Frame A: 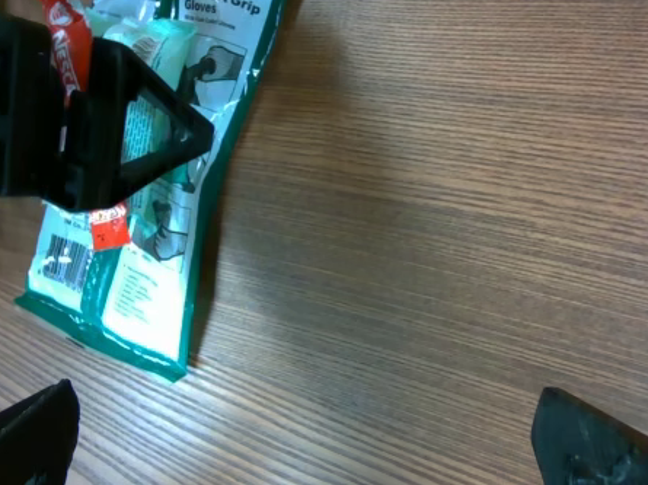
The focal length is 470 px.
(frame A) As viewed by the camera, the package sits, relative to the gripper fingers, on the left.
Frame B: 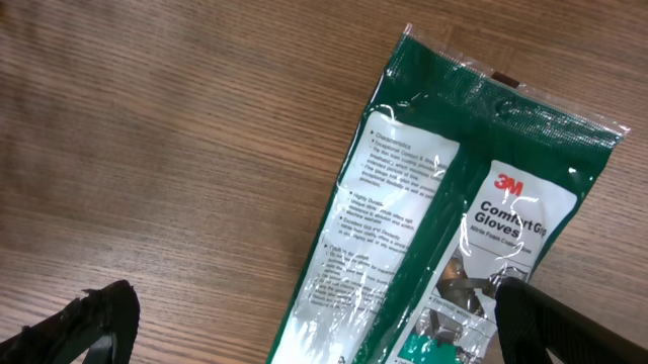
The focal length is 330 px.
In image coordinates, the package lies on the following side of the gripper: right.
